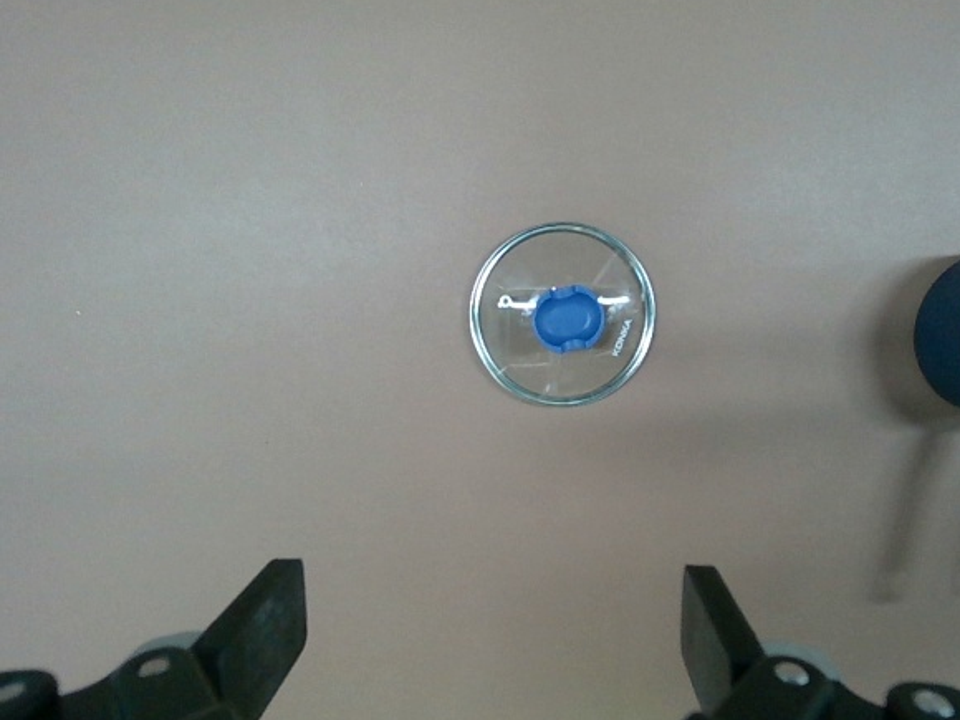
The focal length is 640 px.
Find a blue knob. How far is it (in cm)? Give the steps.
Location: (568, 315)
Opposite edges: (533, 325), (603, 313)
Span in pixels = √((603 - 533)² + (325 - 313)²) = 71 px
Actual span ≈ 6.1 cm
Distance = focal length × actual span / span in pixels = 640 × 6.1 / 71 = 55.0 cm
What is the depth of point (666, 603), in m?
0.643
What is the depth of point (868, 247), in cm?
60.7
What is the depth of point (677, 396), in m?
0.618
